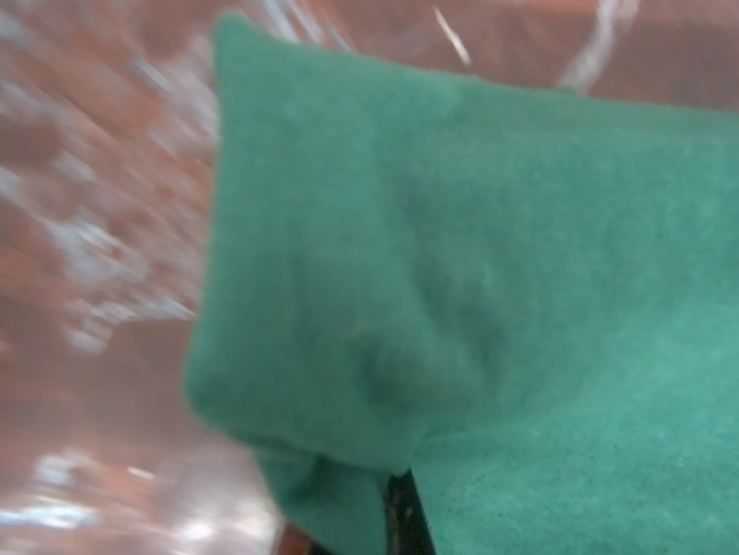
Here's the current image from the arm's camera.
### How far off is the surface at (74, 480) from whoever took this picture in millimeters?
approx. 109 millimeters

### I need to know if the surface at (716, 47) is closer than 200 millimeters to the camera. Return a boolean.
true

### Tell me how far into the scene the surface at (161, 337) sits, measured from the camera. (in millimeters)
approx. 107 millimeters

